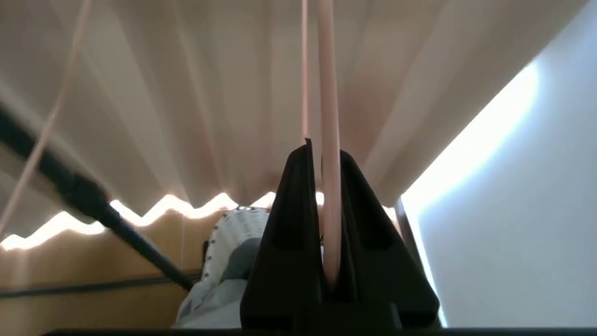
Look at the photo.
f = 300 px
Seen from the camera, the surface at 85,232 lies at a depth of 38.6 inches.
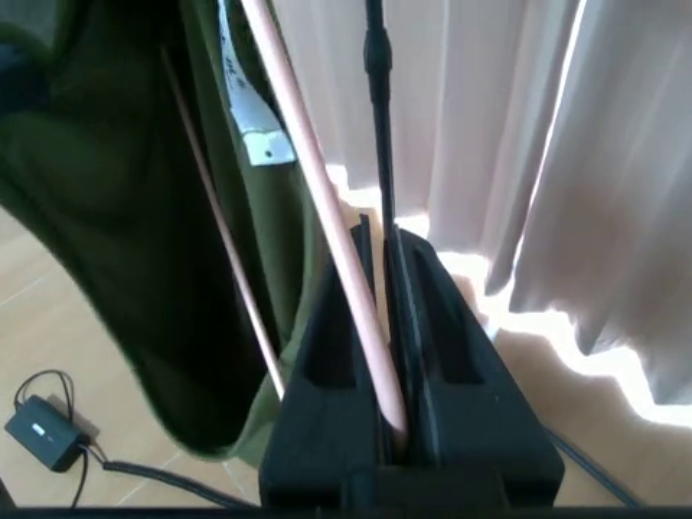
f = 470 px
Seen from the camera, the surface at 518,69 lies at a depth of 28.7 inches.
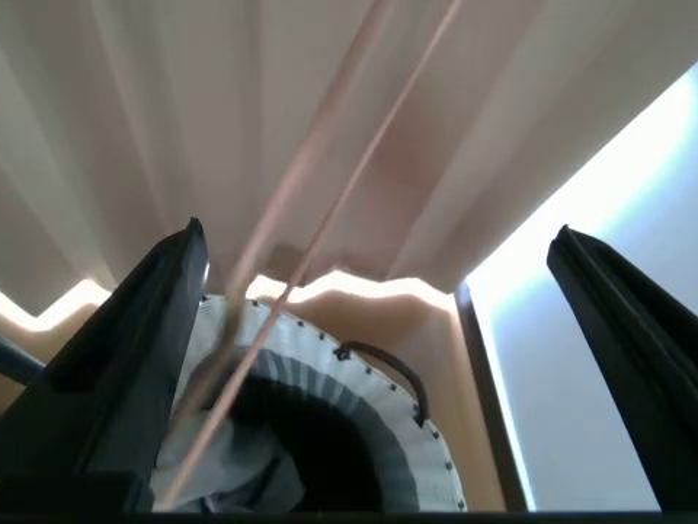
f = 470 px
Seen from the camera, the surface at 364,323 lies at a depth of 44.3 inches.
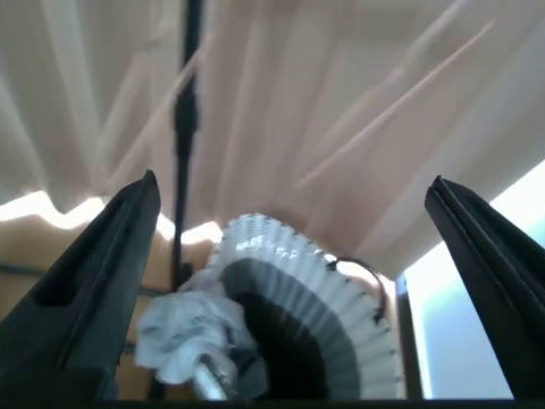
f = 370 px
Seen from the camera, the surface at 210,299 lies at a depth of 23.8 inches.
